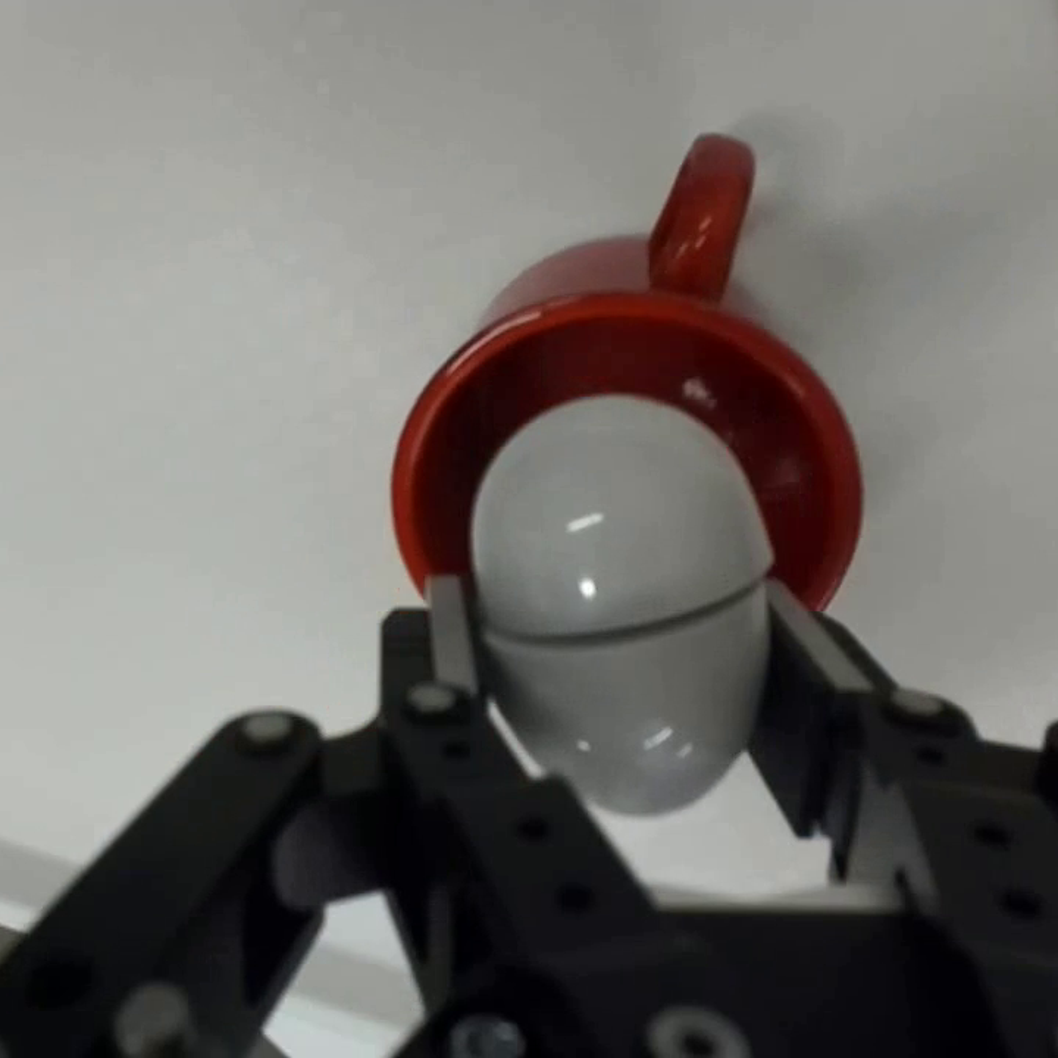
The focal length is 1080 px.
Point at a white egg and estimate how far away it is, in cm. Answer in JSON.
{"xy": [617, 526], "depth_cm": 15.1}
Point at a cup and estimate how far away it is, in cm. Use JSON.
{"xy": [631, 310], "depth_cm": 20.4}
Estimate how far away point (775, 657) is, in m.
0.153
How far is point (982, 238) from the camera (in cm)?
26.3
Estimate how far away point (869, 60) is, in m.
0.250
